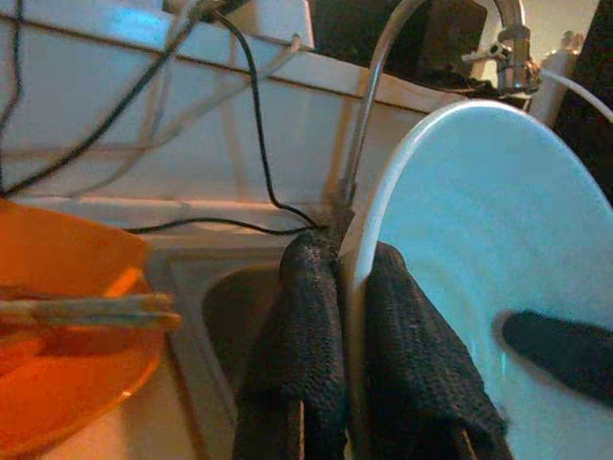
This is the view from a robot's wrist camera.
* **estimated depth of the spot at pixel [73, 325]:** 7.5 inches
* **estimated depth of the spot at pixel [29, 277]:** 11.3 inches
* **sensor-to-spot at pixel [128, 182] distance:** 17.0 inches
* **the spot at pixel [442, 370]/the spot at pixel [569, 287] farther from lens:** the spot at pixel [569, 287]
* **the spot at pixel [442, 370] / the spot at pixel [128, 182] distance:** 17.3 inches
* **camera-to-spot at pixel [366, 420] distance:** 2.6 inches
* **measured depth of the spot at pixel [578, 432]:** 6.0 inches
